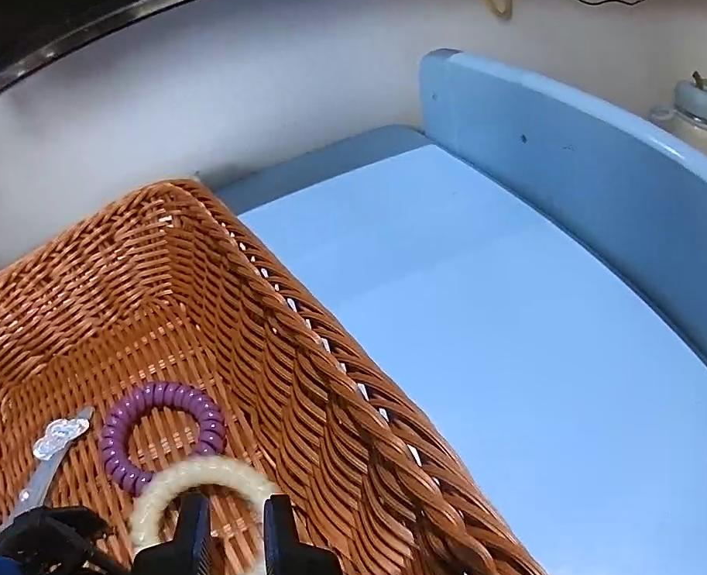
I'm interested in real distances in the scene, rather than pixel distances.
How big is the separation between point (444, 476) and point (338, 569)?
0.034 m

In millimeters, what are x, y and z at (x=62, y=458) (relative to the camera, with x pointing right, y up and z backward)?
(-122, -70, -165)

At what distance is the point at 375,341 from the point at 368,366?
0.308 ft

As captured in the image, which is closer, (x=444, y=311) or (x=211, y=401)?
(x=211, y=401)

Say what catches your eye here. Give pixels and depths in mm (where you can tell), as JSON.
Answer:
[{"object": "clear hair clip", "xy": [49, 446]}, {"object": "brown wicker basket", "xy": [112, 289], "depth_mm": 245}, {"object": "cream coil hair tie", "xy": [174, 480]}, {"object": "purple coil hair tie", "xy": [163, 435]}, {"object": "blue table", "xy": [522, 350], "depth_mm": 210}]

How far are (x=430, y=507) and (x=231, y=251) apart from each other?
12.6cm

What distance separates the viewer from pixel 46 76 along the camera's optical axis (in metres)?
0.260

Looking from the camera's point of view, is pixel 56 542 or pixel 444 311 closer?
pixel 56 542

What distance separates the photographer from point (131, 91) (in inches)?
11.68

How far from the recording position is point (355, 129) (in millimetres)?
396

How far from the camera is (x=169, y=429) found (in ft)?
0.573

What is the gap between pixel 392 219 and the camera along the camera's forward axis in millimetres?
299

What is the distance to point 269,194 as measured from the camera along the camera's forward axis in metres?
0.349

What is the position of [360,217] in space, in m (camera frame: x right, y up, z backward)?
(0.005, 0.045, -0.306)

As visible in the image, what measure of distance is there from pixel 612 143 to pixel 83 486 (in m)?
0.293

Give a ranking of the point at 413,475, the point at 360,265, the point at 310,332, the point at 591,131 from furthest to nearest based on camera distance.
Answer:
the point at 360,265
the point at 591,131
the point at 310,332
the point at 413,475

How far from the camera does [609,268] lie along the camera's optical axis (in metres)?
0.243

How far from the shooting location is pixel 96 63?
0.898 ft
